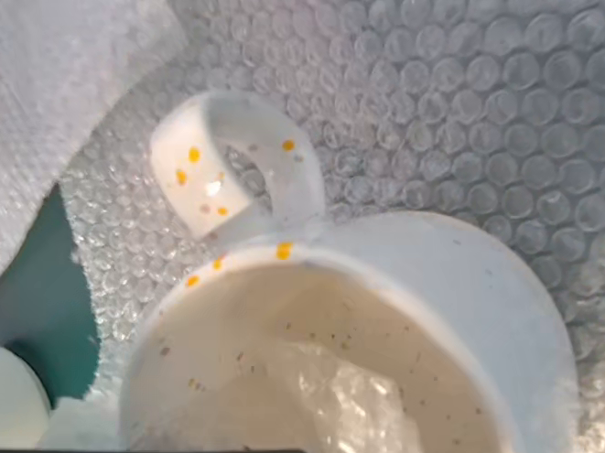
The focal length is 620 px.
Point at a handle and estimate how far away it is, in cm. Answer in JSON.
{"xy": [217, 121], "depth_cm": 14.6}
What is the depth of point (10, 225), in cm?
31.2
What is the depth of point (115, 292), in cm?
27.5
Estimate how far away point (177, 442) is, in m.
0.147
